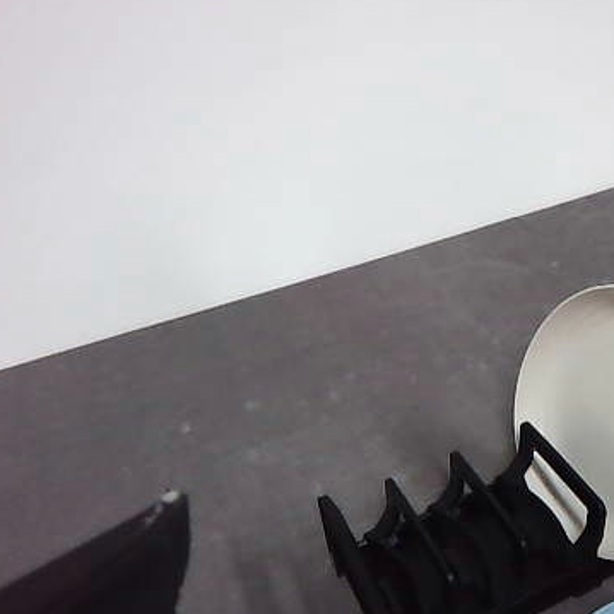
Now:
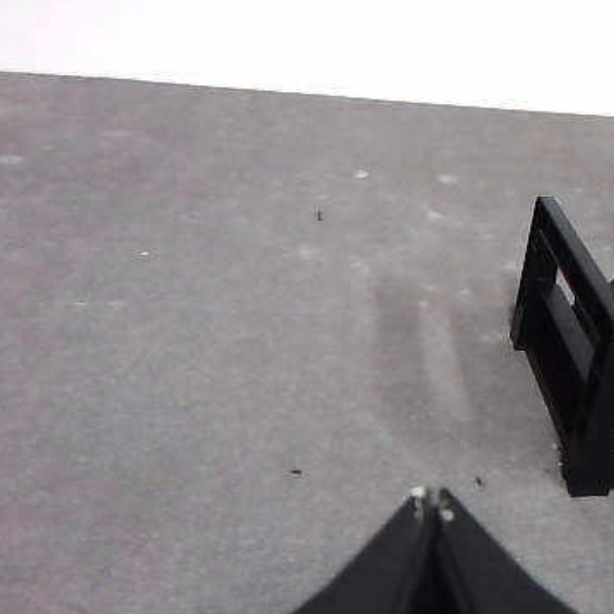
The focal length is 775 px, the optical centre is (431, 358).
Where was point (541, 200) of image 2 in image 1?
[319, 500]
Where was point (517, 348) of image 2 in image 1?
[338, 574]
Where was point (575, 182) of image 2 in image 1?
[345, 367]
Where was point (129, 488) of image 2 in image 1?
out of view
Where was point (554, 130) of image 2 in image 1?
[318, 304]
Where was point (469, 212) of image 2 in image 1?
[276, 440]
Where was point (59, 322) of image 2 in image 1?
out of view
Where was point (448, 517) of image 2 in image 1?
on the gripper
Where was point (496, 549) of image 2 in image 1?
on the gripper
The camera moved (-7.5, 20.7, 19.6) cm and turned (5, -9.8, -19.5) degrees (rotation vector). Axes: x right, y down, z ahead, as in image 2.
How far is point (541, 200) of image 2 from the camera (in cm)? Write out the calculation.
In image 1: (319, 500)
Lens distortion: small
With the camera's turn undone = (319, 500) rotated by (-5, 9.8, 19.5) degrees = (397, 544)
Disparity in y = 544 − 200 = 344 px
Pixels from centre = 544 − 358 = 186 px
Depth = (focal length × move down − pixels from centre × move ahead) ÷ disparity = (775 × 20.7 − 186 × 19.6) ÷ 344 = (16042.5 − 3645.6) ÷ 344 = 12396.9 ÷ 344 = 36.0 cm
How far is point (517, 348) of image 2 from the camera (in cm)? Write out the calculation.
In image 1: (338, 574)
Lens distortion: small
With the camera's turn undone = (338, 574) rotated by (-5, 9.8, 19.5) degrees = (389, 622)
Disparity in y = 622 − 348 = 274 px
Pixels from centre = 622 − 358 = 264 px
Depth = (focal length × move down − pixels from centre × move ahead) ÷ disparity = (775 × 20.7 − 264 × 19.6) ÷ 274 = (16042.5 − 5174.4) ÷ 274 = 10868.1 ÷ 274 = 39.7 cm
